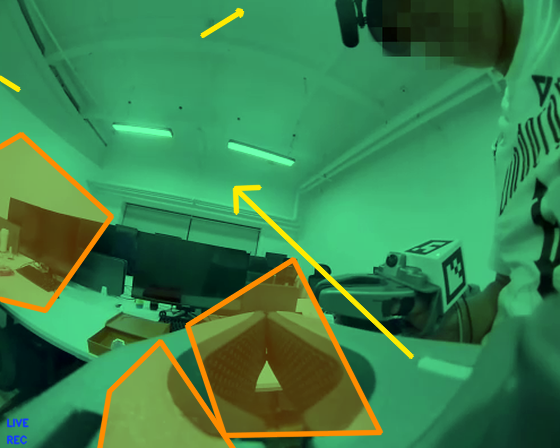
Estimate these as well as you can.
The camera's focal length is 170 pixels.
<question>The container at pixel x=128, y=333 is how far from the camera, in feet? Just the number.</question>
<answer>1.4</answer>
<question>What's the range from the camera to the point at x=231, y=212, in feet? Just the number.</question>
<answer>11.8</answer>
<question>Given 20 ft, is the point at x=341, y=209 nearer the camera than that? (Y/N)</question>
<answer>Y</answer>
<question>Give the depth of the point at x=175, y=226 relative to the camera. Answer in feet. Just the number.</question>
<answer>12.1</answer>
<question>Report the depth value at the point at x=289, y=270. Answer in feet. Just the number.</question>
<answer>11.4</answer>
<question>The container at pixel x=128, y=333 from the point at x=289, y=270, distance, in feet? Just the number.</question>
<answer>10.4</answer>
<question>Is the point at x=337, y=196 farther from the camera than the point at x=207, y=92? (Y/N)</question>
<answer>Y</answer>
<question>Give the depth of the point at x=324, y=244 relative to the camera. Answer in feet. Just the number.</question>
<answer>11.3</answer>
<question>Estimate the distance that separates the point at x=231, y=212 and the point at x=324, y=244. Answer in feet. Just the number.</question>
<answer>6.8</answer>
